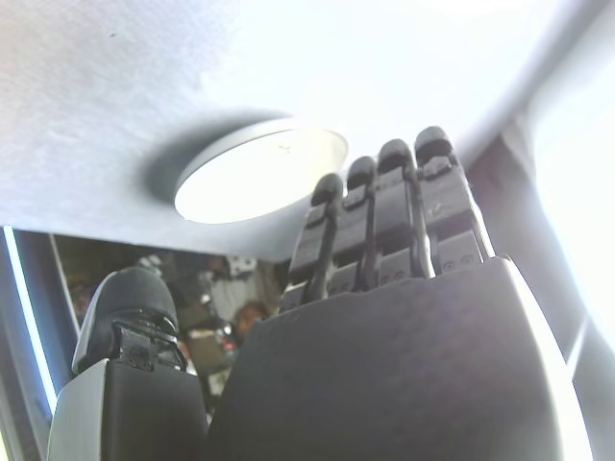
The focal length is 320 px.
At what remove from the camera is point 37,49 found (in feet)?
0.480

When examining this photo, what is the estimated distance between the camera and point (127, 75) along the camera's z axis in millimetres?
181

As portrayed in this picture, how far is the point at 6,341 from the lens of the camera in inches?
17.38

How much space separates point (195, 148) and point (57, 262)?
48.8cm

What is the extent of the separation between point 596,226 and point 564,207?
6.3cm

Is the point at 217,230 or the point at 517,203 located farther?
the point at 517,203

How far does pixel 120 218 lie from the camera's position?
33.8cm

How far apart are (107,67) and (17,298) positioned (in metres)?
0.509

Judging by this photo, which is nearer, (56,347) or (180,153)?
(180,153)

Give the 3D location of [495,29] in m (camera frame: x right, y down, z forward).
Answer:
(0.161, -0.209, 0.302)

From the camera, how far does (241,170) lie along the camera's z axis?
0.349 meters

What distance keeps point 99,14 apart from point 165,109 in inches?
2.95

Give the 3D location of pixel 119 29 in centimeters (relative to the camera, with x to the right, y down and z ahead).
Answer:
(-10.5, -10.8, 15.5)

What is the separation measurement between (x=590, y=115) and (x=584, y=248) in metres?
0.242

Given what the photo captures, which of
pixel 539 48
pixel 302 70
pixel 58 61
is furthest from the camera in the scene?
pixel 539 48

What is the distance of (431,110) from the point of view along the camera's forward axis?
41.1 cm

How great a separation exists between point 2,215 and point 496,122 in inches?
27.12

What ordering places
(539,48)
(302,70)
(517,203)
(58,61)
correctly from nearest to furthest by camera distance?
(58,61)
(302,70)
(539,48)
(517,203)

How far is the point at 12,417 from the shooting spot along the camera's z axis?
406 mm

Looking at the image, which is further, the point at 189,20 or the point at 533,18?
the point at 533,18

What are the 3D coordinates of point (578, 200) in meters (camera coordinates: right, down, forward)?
(0.414, -0.074, 0.522)

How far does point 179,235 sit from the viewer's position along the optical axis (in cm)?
45.4

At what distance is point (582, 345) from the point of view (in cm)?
64.5
